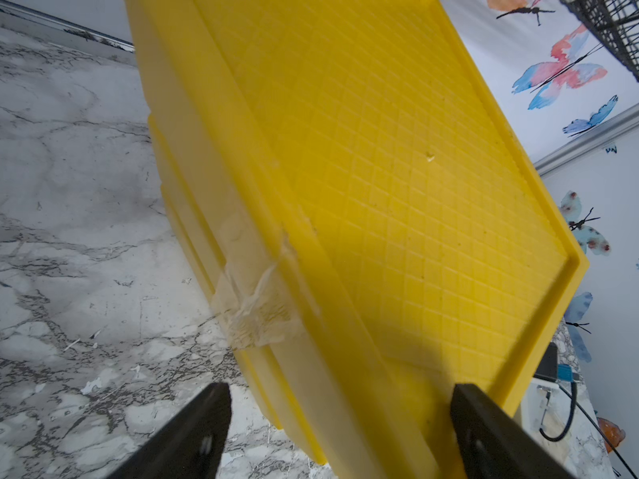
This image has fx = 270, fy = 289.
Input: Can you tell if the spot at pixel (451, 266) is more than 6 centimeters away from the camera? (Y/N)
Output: Y.
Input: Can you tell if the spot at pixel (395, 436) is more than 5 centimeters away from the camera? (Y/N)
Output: Y.
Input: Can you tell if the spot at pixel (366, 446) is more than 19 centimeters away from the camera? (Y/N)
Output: N.
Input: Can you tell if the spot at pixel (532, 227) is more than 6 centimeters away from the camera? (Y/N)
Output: Y.
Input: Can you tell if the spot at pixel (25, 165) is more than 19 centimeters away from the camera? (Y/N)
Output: Y.
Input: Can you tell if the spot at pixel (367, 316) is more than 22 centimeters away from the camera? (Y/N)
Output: N.
